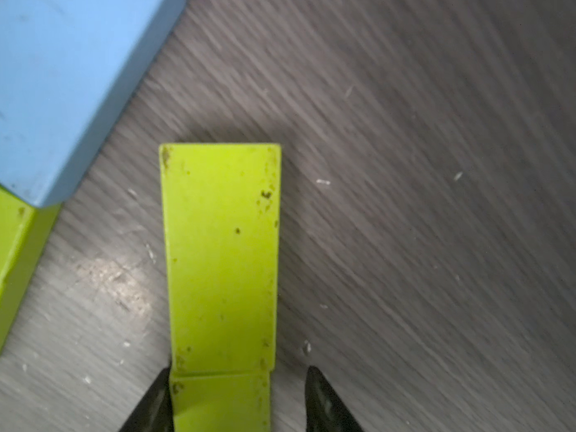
Q: by how far is the blue block at pixel (68, 37) above or below the gripper axis in the wrist cam image
A: down by 9.4 cm
B: up by 9.4 cm
A: B: up by 9.4 cm
Q: Determine if the end effector, advanced 2 cm along its pointing direction, would still be short of the blue block at pixel (68, 37).
A: Yes
B: No
A: B: No
Q: how far left or right do the fingers have to go to be in line with the blue block at pixel (68, 37)
A: left by 4.0 cm
B: right by 4.0 cm
A: A: left by 4.0 cm
Q: How far must the fingertips go to be at the lime green block at pixel (222, 407)? [centimeters]
A: 1.7 cm.
